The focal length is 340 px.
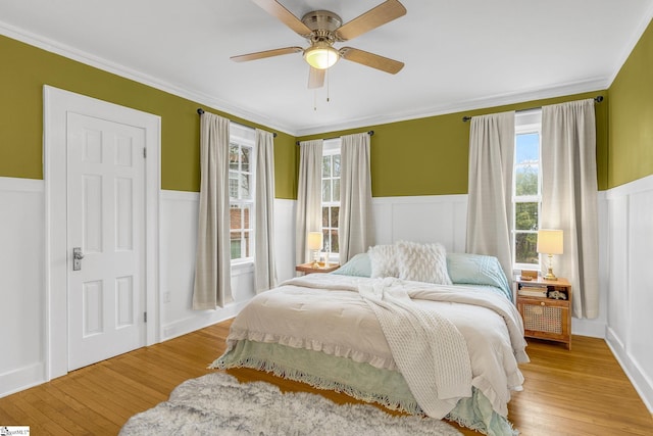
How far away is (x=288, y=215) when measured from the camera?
17.4 feet

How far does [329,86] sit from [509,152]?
219 centimetres

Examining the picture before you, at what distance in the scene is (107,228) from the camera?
9.99 ft

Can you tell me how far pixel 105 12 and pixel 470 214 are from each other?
3916mm

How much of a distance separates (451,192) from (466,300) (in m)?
1.98

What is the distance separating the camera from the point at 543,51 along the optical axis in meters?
2.86

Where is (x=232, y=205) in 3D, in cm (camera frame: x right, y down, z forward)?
(-125, -16, 443)

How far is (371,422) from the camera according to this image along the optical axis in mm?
2035

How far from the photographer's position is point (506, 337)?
7.36ft

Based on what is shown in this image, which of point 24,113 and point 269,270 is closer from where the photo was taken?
point 24,113

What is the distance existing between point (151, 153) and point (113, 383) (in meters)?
2.09

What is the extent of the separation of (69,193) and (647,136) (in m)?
4.44

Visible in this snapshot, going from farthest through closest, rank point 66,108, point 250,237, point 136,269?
point 250,237 > point 136,269 > point 66,108

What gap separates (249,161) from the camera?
4645 millimetres

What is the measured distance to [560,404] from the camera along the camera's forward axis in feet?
7.50

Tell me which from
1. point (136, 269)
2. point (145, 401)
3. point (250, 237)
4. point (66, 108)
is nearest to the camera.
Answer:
point (145, 401)

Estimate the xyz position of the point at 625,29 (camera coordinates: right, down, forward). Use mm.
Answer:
(2245, -1415, 2520)

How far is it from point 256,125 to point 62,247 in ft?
9.00

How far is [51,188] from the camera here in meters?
2.67

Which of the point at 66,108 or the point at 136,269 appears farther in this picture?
the point at 136,269

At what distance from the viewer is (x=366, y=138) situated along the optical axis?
15.5 feet

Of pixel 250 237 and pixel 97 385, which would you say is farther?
pixel 250 237

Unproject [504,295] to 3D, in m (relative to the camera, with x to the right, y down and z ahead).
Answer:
(1.66, 0.72, 3.13)
